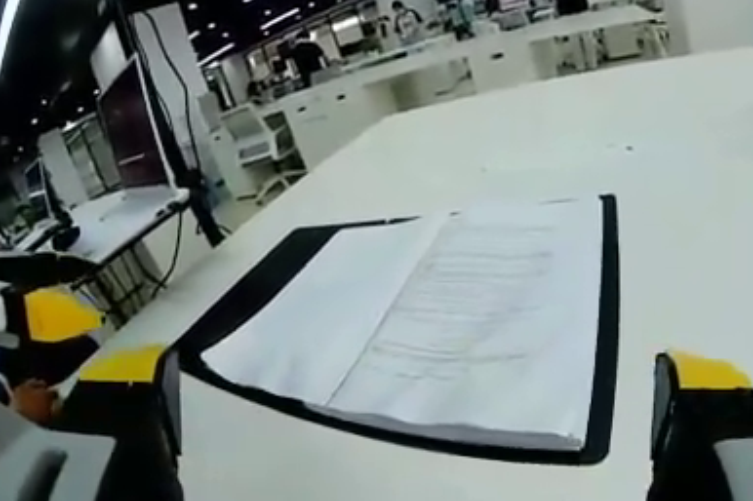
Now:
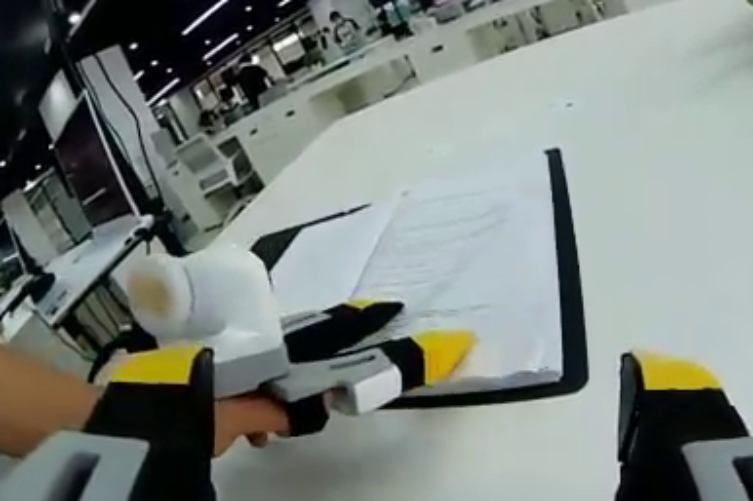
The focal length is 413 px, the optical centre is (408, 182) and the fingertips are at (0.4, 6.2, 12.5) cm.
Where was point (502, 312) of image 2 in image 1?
[533, 365]
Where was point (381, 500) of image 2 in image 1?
out of view
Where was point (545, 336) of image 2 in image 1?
[575, 399]
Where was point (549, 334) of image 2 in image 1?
[579, 397]
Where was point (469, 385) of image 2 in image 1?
[492, 436]
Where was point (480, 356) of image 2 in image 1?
[507, 409]
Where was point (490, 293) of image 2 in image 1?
[524, 343]
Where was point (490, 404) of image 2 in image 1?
[510, 459]
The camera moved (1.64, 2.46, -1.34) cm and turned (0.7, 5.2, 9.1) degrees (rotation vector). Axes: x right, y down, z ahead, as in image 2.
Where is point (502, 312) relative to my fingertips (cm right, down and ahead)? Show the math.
Match in image 1: (533, 365)
Lens distortion: too large to triangulate
Estimated depth ≈ 26.4 cm
Right of the camera ≈ 6.3 cm
Down from the camera ≈ 8.8 cm
Offset = (right, down, depth) − fingertips = (6.3, 8.8, 26.4) − (0.4, 6.2, 12.5) = (5.9, 2.6, 13.9) cm
If I closed now, would that point be between the fingertips? no
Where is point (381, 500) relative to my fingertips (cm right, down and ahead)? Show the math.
Match in image 1: out of view, so can't triangulate
Estimated depth ≈ 18.3 cm
Right of the camera ≈ -1.6 cm
Down from the camera ≈ 18.0 cm
Offset = (right, down, depth) − fingertips = (-1.6, 18.0, 18.3) − (0.4, 6.2, 12.5) = (-2.0, 11.8, 5.8) cm
If I closed now, would that point be between the fingertips? no
